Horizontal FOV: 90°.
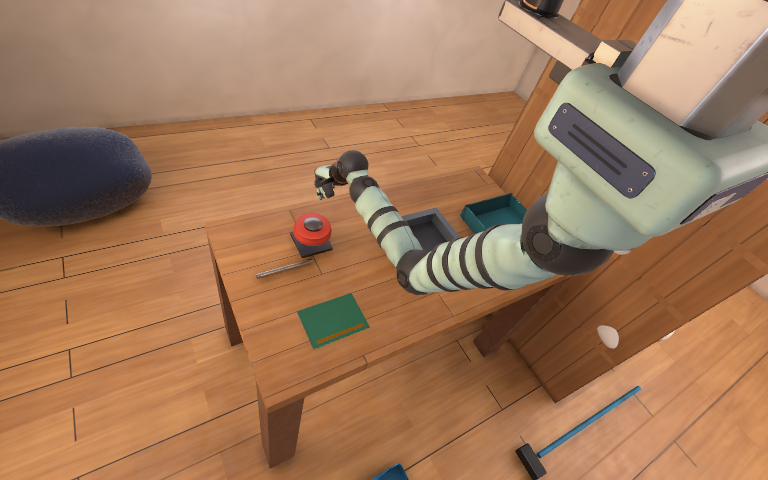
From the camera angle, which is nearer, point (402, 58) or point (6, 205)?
point (6, 205)

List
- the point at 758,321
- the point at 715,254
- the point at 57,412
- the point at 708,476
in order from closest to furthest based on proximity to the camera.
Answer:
the point at 715,254, the point at 57,412, the point at 708,476, the point at 758,321

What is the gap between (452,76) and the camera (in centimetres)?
366.2

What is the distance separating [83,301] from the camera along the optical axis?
175.3 centimetres

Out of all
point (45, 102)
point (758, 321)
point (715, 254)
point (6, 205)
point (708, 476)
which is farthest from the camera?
point (758, 321)

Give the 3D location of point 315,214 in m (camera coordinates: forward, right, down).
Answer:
(1.278, -0.229, -0.085)

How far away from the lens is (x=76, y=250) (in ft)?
6.264

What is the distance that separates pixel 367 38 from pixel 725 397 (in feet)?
10.801

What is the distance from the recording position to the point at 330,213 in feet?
4.653

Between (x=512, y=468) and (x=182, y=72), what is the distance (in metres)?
2.927

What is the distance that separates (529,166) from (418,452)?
1.338 metres

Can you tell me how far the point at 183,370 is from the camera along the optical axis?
165.2 centimetres

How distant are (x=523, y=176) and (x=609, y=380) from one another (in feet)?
4.106

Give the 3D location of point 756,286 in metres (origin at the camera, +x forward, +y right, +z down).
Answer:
(2.848, 2.776, 0.347)

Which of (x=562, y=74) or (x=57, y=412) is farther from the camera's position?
(x=57, y=412)

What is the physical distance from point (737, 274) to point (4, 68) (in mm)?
3390

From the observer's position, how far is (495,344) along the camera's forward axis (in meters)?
1.895

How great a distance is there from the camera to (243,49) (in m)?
2.566

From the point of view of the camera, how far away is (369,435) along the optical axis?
1.642 meters

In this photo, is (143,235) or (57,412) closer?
(57,412)

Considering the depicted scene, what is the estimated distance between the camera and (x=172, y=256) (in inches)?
78.83

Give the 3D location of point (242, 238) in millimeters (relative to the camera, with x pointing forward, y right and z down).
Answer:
(1260, -466, -5)

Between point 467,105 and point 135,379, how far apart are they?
3478mm
